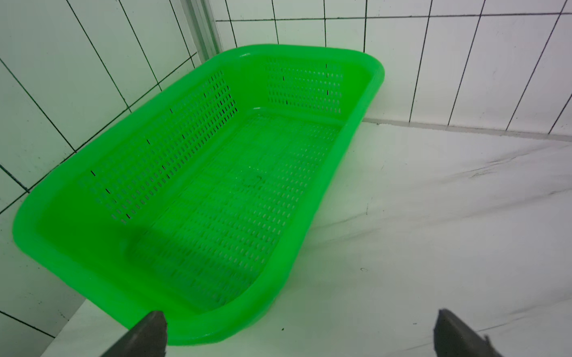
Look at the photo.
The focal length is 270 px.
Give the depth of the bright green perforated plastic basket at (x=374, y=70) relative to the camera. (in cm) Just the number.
31.3
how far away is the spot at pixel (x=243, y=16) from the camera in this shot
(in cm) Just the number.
40.9
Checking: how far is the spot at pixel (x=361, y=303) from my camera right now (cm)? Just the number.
23.6
